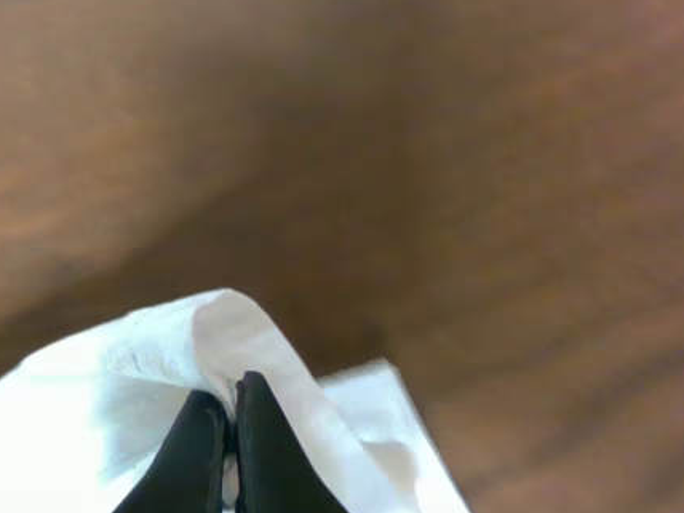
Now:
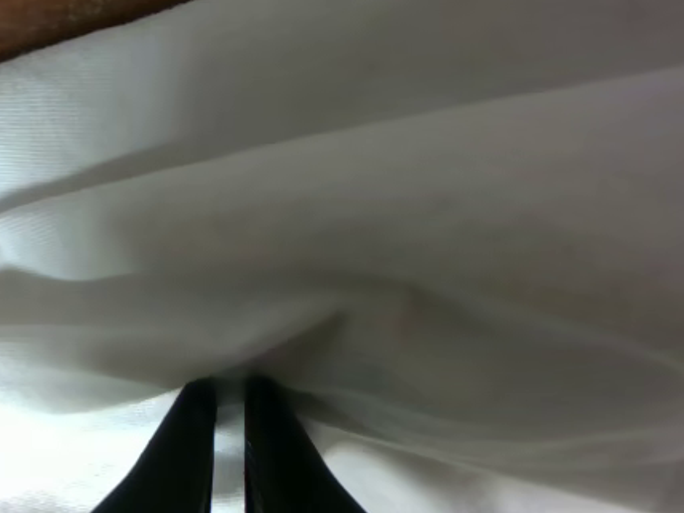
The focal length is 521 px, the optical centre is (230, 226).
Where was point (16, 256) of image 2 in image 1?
out of view
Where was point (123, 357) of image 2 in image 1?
out of view
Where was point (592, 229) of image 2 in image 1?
out of view
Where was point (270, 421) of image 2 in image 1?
on the gripper
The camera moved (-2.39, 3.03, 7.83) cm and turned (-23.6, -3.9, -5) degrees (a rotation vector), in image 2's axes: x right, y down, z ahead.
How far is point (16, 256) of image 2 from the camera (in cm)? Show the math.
In image 1: out of view, so can't triangulate
Depth ≈ 10.0 cm
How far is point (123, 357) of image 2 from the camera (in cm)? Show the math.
In image 1: out of view, so can't triangulate
Depth ≈ 9.9 cm
